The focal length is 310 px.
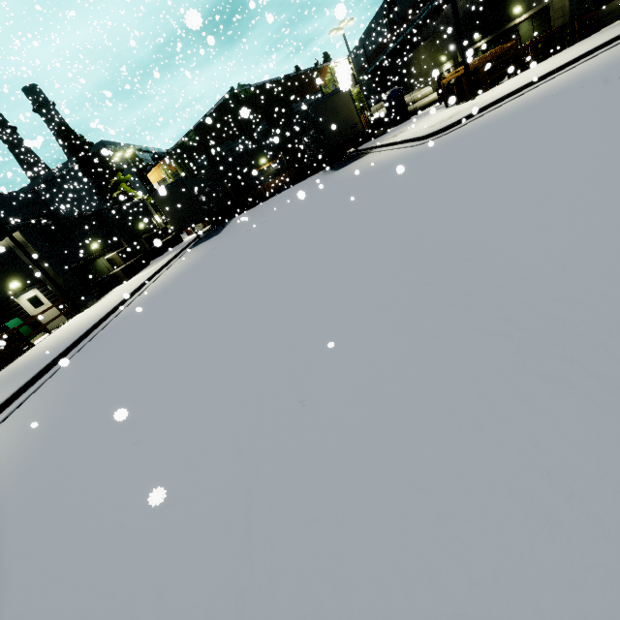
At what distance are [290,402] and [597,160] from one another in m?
5.62

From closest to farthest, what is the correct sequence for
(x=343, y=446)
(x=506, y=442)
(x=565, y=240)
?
(x=506, y=442) < (x=343, y=446) < (x=565, y=240)

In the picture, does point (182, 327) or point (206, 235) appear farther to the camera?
point (206, 235)

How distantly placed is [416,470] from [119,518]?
2.77 m

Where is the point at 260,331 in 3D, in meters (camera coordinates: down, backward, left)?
(0.35, -4.96, 0.80)

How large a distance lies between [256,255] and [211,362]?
19.5 ft

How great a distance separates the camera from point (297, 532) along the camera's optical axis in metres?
2.04

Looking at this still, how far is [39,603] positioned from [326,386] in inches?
115

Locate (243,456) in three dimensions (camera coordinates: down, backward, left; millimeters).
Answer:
(1341, -2832, 606)

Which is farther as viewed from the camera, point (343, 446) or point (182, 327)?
point (182, 327)

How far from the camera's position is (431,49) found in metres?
29.7

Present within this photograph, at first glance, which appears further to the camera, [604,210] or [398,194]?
[398,194]

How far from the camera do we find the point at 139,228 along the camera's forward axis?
27875 millimetres

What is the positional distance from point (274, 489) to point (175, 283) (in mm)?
11942

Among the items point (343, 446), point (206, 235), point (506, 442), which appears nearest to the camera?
point (506, 442)

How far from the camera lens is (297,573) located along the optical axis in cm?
184

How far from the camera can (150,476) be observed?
3201 millimetres

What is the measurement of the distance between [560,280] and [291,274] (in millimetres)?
4754

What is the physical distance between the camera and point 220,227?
2698cm

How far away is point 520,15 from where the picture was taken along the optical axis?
64.7 ft

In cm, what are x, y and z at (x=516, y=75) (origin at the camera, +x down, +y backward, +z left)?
(-1275, -1683, -1123)

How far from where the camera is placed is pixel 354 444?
2410 mm

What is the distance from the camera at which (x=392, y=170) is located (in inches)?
454
